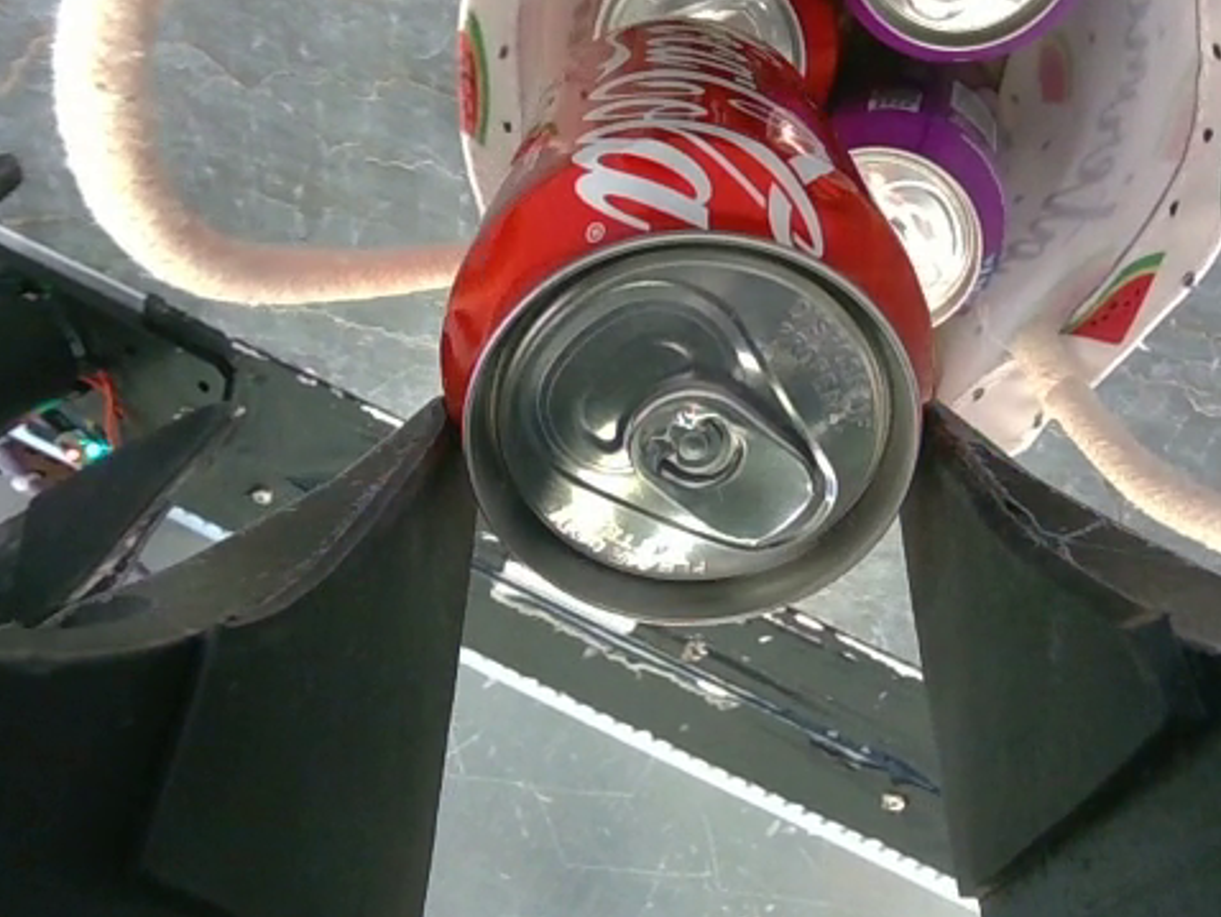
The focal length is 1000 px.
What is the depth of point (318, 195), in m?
0.42
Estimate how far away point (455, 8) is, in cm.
37.6
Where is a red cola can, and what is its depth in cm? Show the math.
Position in the image: (690, 374)
Opposite edges: (480, 228), (916, 442)
Span in the image = sqrt((916 - 480)**2 + (442 - 228)**2) = 486 px
Actual span ~ 6.2 cm
Depth = focal length * actual span / span in the image = 1000 * 6.2 / 486 = 12.8 cm
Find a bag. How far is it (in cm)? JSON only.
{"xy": [1132, 111], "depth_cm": 26.0}
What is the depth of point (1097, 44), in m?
0.29
